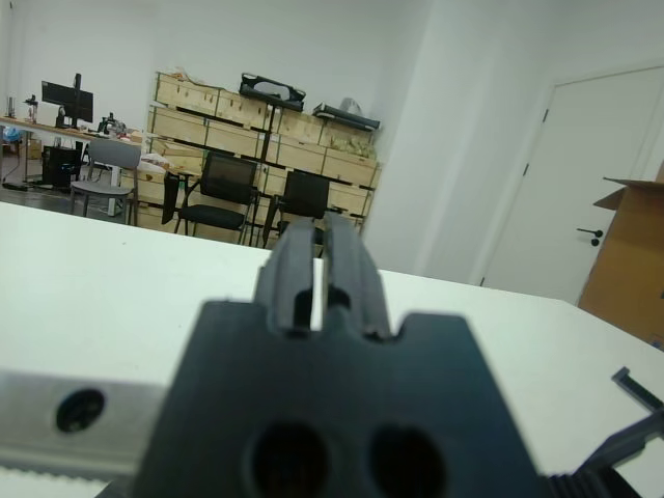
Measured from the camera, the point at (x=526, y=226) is 2.36 m away.
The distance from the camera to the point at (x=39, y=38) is 3.23 m.
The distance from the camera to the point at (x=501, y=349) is 0.47 m.
